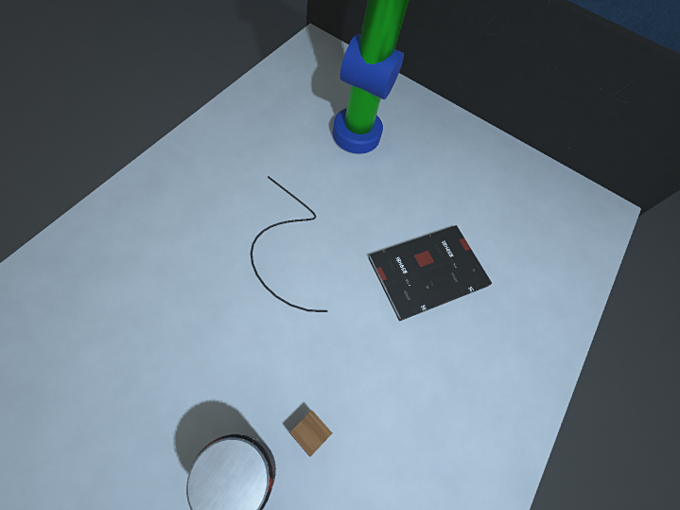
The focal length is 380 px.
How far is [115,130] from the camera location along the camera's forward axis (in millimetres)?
1610

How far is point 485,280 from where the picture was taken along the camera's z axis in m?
0.65

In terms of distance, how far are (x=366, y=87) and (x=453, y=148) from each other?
0.26 m

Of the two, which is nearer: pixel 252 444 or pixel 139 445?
pixel 252 444

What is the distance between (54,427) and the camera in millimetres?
489

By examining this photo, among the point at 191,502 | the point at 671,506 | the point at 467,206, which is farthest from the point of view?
the point at 671,506

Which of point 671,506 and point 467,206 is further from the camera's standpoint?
point 671,506

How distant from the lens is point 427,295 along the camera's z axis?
62.8 centimetres

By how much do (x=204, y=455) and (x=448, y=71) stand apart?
2.683 feet

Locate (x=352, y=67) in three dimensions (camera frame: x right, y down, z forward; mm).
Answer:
(20, -300, 616)

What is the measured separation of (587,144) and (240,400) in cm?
78.6

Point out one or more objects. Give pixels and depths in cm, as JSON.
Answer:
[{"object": "book", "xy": [428, 272], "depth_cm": 64.8}, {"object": "jar", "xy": [231, 482], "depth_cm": 36.6}, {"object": "block", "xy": [310, 432], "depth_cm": 49.0}]

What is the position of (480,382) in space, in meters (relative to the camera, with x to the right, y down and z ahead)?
(0.218, 0.197, 0.588)

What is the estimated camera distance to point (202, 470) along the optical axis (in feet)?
1.20

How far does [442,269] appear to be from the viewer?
0.65 meters

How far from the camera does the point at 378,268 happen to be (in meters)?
0.64

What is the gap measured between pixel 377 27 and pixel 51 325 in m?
0.64

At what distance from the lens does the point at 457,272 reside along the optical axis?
2.145 feet
